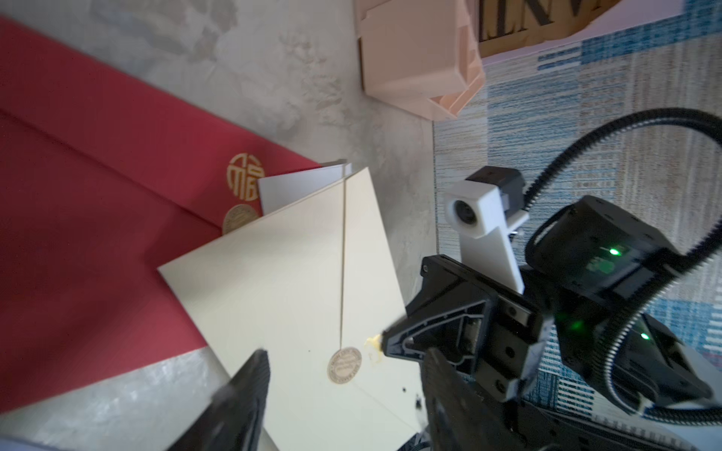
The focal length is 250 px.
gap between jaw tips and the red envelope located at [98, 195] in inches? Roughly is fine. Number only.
4
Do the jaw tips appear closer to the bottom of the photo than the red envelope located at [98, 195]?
yes
